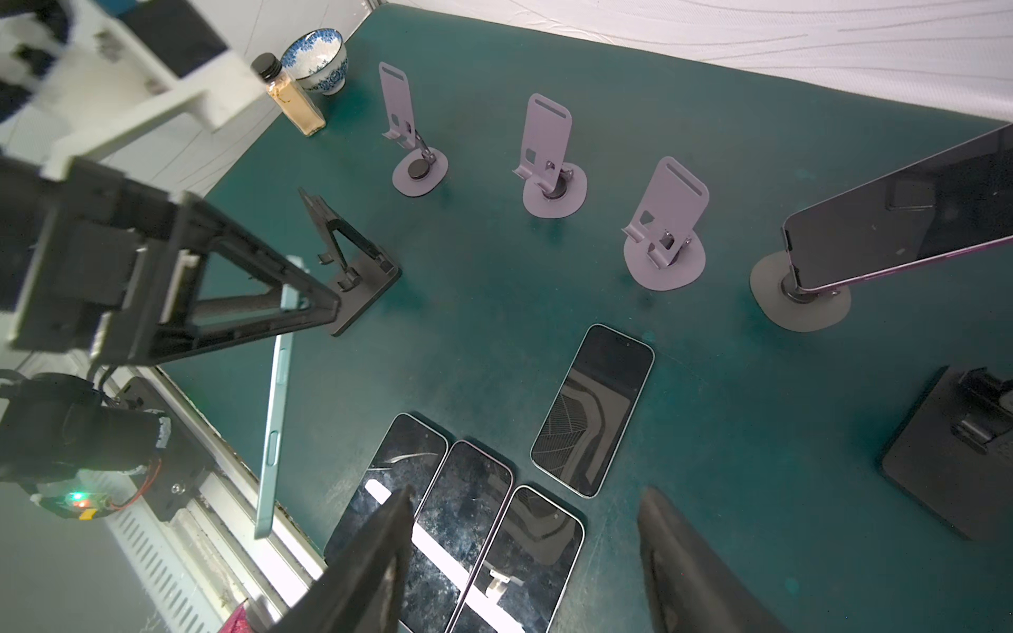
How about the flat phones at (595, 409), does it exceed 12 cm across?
no
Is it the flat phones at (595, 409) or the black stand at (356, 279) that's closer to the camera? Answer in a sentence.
When the flat phones at (595, 409) and the black stand at (356, 279) are compared by distance to the camera, the closer is the flat phones.
